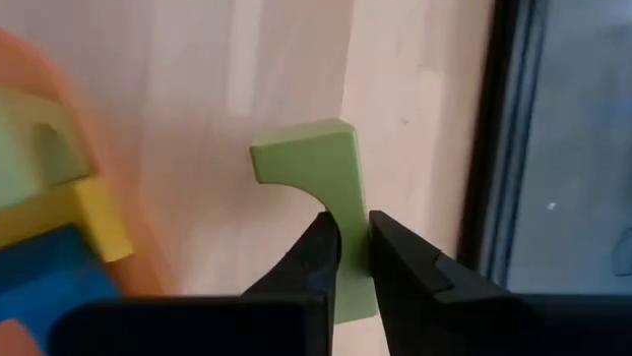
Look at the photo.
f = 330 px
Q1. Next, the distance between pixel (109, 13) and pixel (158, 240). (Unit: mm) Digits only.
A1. 99

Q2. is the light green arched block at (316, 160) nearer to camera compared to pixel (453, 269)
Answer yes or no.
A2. No.

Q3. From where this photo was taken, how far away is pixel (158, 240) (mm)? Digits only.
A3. 152

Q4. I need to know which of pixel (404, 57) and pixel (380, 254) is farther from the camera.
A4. pixel (404, 57)

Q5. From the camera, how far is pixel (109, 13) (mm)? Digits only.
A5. 134

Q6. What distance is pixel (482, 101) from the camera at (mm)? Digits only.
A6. 218

